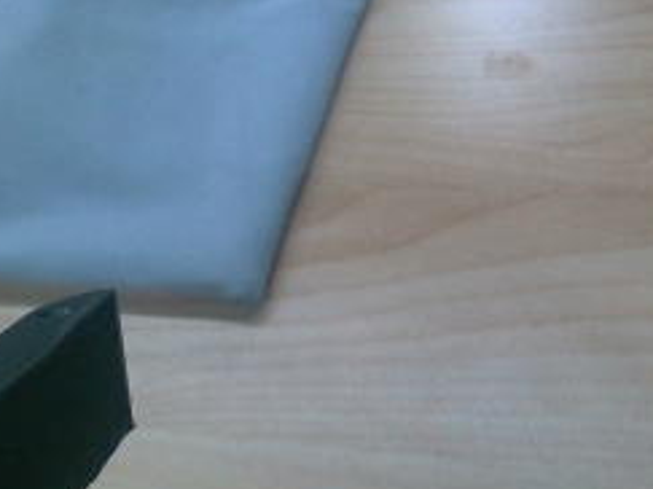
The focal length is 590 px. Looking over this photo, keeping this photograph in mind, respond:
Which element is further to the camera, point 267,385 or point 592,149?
point 592,149

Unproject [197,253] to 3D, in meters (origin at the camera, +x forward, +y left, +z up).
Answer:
(0.176, 0.038, -0.003)

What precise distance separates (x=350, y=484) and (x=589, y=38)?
184mm

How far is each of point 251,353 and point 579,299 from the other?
97 millimetres

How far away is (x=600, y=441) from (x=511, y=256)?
0.192 ft

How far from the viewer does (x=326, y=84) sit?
216 mm

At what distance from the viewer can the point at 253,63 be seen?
22.4 centimetres

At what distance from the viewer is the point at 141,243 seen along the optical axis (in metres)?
0.183

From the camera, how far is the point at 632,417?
147 mm

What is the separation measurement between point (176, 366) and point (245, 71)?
112 millimetres

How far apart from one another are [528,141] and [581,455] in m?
0.105

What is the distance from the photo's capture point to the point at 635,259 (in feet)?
0.559

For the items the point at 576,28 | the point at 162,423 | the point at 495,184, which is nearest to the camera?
the point at 162,423

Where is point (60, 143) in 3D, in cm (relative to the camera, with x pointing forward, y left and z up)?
(20.0, 8.8, 3.3)

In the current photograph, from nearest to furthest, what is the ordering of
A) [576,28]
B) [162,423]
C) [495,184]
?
[162,423] → [495,184] → [576,28]

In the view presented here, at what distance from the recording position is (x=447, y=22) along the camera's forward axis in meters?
0.236

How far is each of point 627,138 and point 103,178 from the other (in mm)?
176

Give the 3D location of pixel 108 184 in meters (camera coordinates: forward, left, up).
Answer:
(0.196, 0.071, 0.020)

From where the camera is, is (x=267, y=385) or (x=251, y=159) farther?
(x=251, y=159)

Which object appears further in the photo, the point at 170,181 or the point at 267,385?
the point at 170,181

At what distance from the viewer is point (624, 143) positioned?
19.3 cm

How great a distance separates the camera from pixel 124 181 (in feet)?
0.646

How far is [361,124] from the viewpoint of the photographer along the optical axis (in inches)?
8.41
